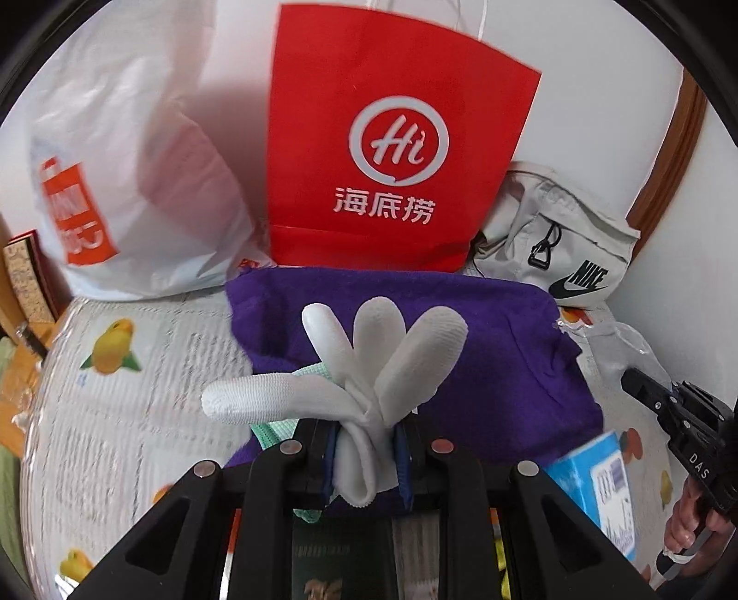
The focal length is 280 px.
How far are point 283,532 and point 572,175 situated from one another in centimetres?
57.0

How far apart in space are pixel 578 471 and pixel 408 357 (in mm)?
205

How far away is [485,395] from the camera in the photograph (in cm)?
24.7

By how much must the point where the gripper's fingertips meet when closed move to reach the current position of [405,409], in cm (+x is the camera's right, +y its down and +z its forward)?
(1.4, -0.5, -3.8)

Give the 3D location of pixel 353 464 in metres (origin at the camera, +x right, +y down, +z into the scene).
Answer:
(-0.004, 0.053, 0.094)

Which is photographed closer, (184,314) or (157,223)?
(157,223)

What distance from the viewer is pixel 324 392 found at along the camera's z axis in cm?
8.8

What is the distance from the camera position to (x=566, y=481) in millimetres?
160

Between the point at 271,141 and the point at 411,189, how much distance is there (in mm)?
133

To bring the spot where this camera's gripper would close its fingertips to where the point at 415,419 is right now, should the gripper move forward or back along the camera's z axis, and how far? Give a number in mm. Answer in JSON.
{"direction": "back", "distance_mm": 36}

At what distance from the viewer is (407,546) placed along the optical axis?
0.159 m

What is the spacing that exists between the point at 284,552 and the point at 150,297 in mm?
279

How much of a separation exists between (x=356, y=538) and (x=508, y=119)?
0.328m

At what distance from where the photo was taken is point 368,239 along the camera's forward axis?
0.934ft

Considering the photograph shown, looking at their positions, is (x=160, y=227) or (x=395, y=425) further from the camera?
(x=160, y=227)

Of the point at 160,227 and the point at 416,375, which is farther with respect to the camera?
the point at 160,227

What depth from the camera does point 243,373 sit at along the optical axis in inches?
8.65

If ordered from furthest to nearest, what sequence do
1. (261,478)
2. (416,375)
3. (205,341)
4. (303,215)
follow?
(303,215) → (205,341) → (416,375) → (261,478)

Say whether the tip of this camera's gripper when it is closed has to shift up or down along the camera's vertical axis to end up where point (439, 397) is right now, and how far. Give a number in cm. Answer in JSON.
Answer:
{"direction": "down", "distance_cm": 3.2}

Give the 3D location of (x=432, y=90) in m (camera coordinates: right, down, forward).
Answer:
(0.054, -0.184, 0.166)

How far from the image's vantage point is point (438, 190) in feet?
0.794

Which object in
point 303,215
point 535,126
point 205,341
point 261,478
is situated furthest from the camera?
point 535,126

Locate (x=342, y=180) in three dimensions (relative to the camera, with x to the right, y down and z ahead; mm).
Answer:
(-20, -126, 232)

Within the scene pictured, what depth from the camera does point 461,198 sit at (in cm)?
25.0

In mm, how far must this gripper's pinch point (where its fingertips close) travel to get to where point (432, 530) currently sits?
141

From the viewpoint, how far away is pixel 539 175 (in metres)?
0.249

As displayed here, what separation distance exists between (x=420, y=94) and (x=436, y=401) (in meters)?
0.258
